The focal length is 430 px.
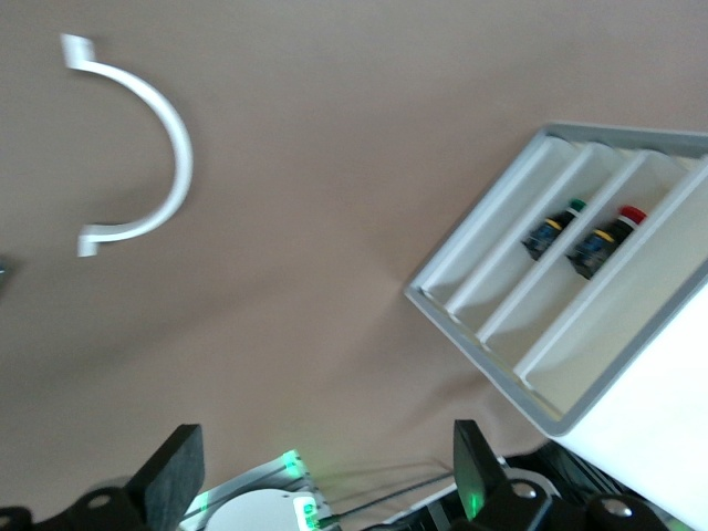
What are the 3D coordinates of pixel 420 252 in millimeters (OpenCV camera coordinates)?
(83, -23, 562)

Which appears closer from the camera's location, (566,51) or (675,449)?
(675,449)

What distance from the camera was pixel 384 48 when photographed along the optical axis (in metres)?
0.448

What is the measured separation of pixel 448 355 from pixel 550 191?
0.942 feet

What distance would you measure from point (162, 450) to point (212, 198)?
364 mm

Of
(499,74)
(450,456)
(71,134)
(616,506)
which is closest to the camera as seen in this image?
(616,506)

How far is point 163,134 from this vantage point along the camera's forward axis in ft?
1.366

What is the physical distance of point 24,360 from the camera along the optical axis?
1.509 feet

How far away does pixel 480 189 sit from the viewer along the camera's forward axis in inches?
21.67

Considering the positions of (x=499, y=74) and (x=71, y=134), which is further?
(x=499, y=74)

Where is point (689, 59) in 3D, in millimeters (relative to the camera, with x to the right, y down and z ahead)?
(443, -282, 568)

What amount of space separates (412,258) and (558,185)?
19.2cm

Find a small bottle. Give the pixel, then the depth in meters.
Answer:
(602, 238), 0.414 meters

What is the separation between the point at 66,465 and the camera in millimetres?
525

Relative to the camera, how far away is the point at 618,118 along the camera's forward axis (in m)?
0.572

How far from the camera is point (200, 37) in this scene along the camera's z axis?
0.395 m

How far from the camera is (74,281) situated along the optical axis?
44.5 centimetres

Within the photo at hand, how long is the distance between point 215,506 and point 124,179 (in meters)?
0.477
